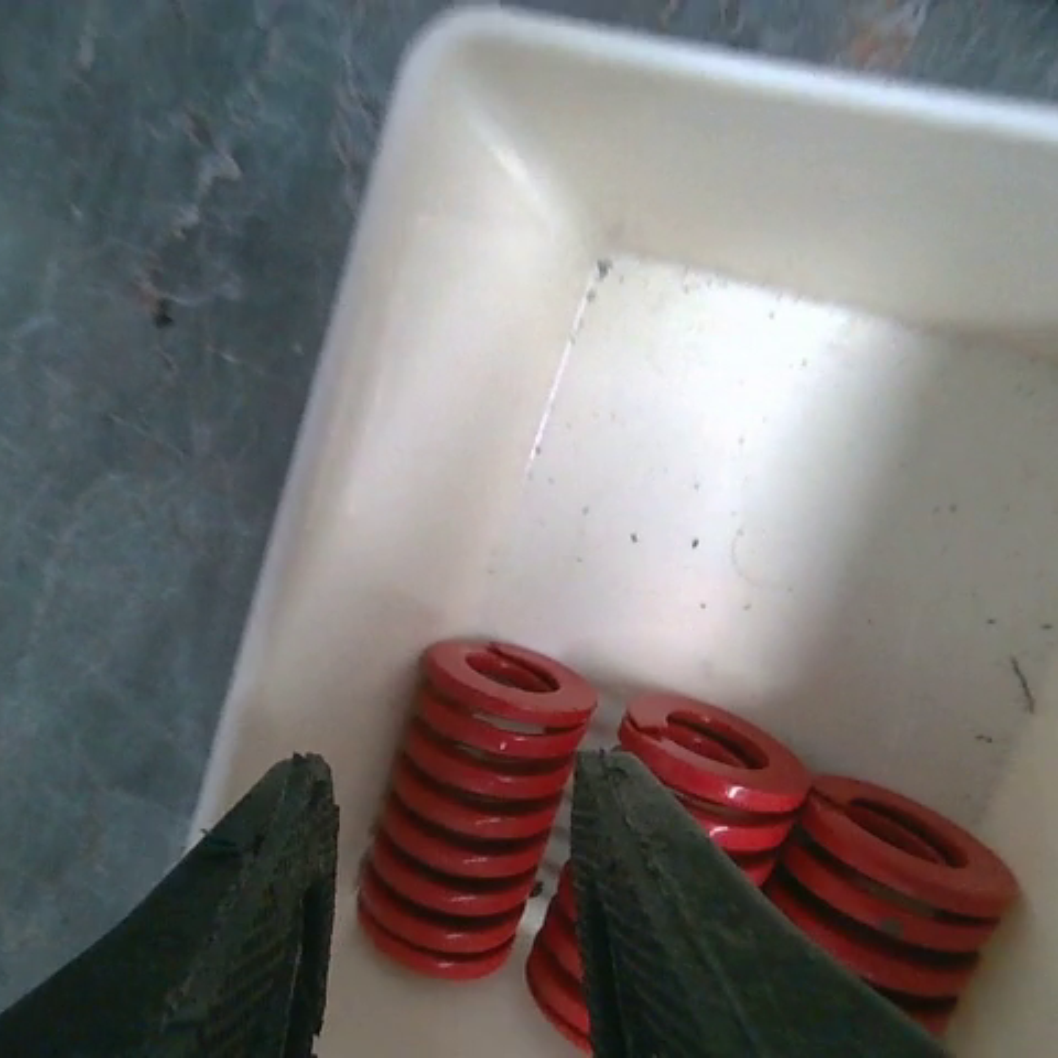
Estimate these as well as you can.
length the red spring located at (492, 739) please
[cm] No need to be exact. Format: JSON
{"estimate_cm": 6}
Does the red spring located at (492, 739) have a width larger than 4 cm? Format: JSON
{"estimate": false}
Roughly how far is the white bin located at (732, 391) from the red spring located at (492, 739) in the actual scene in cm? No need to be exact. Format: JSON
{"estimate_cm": 7}
